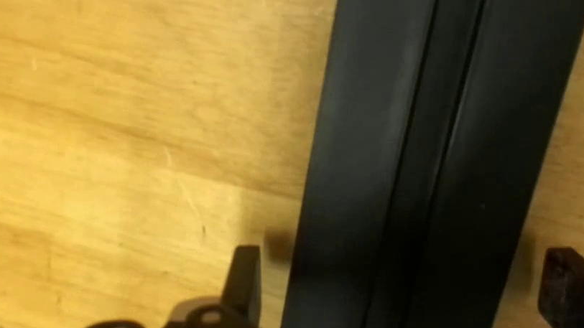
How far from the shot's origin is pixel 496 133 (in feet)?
0.468

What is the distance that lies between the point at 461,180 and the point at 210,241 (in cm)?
8.8

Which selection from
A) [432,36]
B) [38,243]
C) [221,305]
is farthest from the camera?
[38,243]

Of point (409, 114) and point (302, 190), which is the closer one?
point (409, 114)

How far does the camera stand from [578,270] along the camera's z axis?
0.137 m

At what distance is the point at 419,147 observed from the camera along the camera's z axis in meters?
0.152

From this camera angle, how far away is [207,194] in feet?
0.593

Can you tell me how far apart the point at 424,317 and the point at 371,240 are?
29mm

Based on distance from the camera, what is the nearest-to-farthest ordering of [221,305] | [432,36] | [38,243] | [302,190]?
[221,305], [432,36], [302,190], [38,243]

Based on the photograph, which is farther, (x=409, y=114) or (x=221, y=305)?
(x=409, y=114)

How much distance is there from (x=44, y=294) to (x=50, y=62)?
3.49 inches

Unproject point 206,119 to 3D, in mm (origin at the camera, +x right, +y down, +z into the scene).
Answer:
(-28, -15, 175)

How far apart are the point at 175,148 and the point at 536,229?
0.392ft

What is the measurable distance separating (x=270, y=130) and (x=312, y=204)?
0.098ft

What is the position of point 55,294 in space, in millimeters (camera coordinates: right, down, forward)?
(-91, 51, 203)

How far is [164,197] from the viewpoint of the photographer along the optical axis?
184mm

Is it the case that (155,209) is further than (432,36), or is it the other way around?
(155,209)

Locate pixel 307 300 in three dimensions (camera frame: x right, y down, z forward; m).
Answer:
(0.005, 0.043, 0.164)

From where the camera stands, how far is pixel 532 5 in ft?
0.444

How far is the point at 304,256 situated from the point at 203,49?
0.073 meters

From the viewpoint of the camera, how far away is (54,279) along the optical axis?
201 mm

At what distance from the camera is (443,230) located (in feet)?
0.492

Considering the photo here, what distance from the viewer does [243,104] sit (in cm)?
17.1
